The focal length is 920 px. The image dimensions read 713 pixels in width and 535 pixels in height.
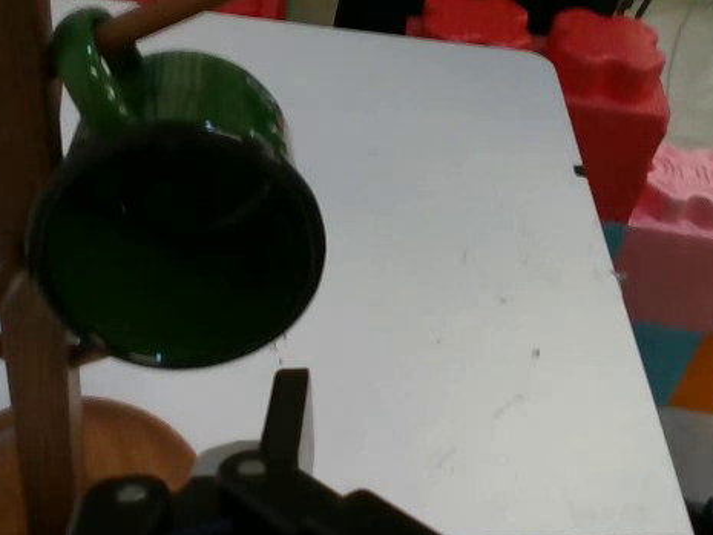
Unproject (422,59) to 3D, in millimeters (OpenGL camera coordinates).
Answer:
(63, 198, -875)

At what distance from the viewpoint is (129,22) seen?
267 mm

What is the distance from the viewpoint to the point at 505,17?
1.059 metres

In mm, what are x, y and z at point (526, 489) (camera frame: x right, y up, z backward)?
(94, -123, -522)

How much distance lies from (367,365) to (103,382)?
15.7cm

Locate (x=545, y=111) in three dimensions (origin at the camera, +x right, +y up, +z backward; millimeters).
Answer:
(169, 141, -830)

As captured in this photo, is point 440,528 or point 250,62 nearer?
point 440,528

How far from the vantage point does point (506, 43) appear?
1.024 m

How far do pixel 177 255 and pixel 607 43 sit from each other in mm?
816

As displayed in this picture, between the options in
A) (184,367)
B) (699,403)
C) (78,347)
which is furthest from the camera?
(699,403)

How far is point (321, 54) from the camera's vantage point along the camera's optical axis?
2.824 ft

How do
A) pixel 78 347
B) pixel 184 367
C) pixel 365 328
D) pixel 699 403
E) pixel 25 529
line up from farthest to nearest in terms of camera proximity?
pixel 699 403 → pixel 365 328 → pixel 25 529 → pixel 78 347 → pixel 184 367

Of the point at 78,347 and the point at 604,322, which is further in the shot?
the point at 604,322

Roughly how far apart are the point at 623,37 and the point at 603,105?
87 mm

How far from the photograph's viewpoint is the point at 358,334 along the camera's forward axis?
594 mm

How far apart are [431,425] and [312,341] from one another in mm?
94

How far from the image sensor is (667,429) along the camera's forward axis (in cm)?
134.2

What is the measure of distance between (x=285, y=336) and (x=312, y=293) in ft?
0.942

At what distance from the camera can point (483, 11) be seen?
1065mm

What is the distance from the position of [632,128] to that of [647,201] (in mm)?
132

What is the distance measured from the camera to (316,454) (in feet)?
1.706

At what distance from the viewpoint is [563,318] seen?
630 mm

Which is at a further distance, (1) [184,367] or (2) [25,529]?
(2) [25,529]
